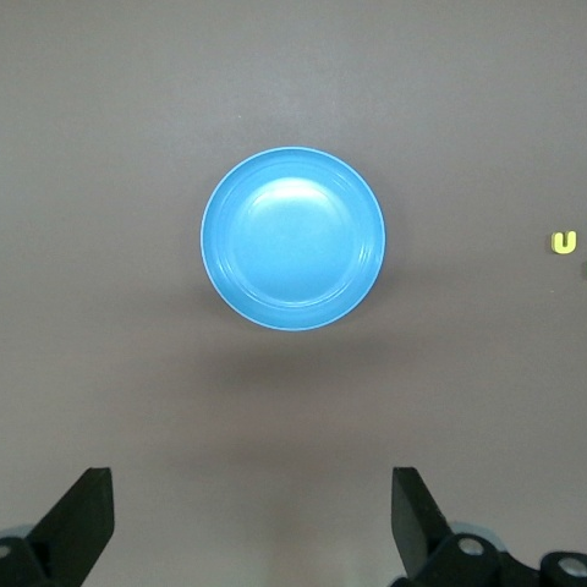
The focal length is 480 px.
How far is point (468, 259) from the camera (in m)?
0.53
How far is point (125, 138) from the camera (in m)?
0.51
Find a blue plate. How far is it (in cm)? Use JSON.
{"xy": [292, 225], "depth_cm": 52.2}
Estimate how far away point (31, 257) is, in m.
0.54
